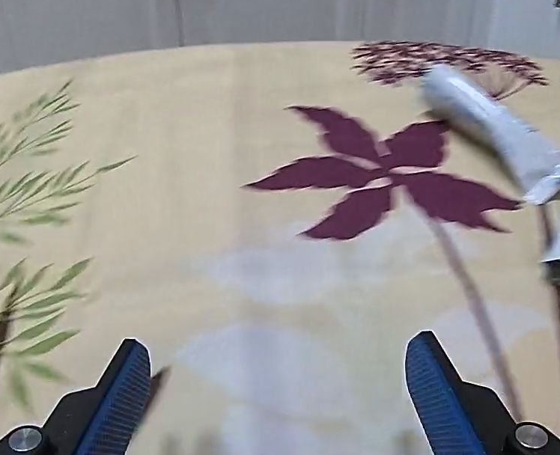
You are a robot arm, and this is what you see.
<question>Checking: how far is the bare tablecloth located at column 195, row 207 from my camera right now?
a. 330 mm b. 215 mm</question>
<answer>b</answer>
<question>What is the range offset of the spot at column 227, row 65 behind the spot at column 168, row 319?
a. 85 mm b. 160 mm c. 301 mm</question>
<answer>b</answer>
<question>Of the two, the spot at column 113, row 38 and the spot at column 391, row 129, which is closest to the camera?
a. the spot at column 391, row 129 b. the spot at column 113, row 38</question>
<answer>a</answer>
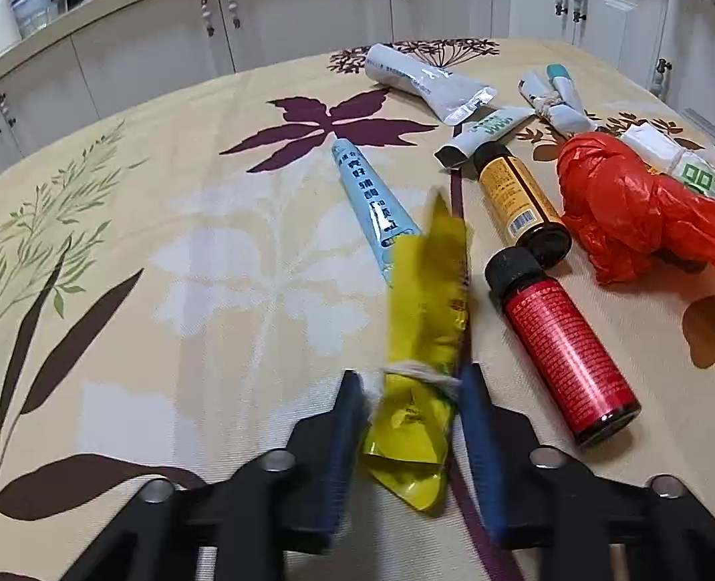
<question>Checking: how far is the blue tube located at column 371, row 194 from my camera right now?
a. 113 mm b. 179 mm</question>
<answer>b</answer>
<question>What is the range offset of the spot at column 171, row 168 behind the red plastic bag located at column 652, row 214?
a. 43 mm b. 77 mm c. 247 mm d. 138 mm</question>
<answer>d</answer>
<question>Of the two, the floral tablecloth located at column 137, row 247 and the amber bottle located at column 515, row 194, which is closest to the camera?
a. the floral tablecloth b. the amber bottle</question>
<answer>b</answer>
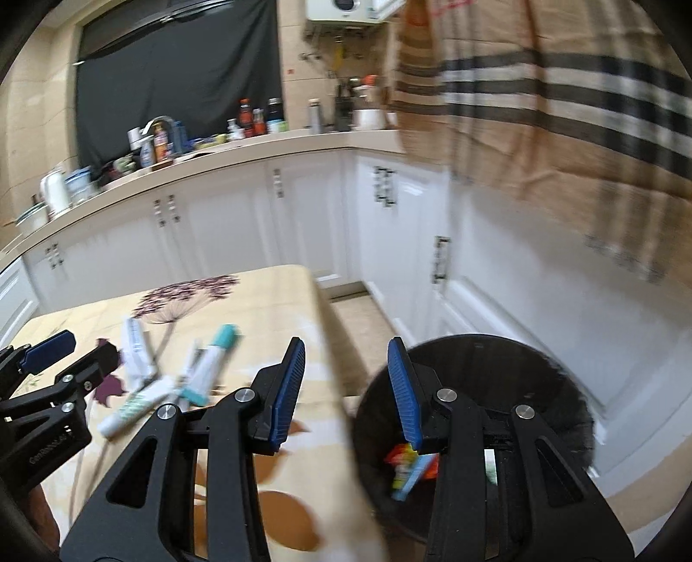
<question>Checking: how far is the spot at column 479, row 89 from my camera right now?
a. 898 mm b. 493 mm c. 270 mm</question>
<answer>c</answer>
<question>Of the two, the spot at column 131, row 228 and the black trash bin located at column 476, row 389, which is closest to the camera?
a. the black trash bin located at column 476, row 389 b. the spot at column 131, row 228</question>
<answer>a</answer>
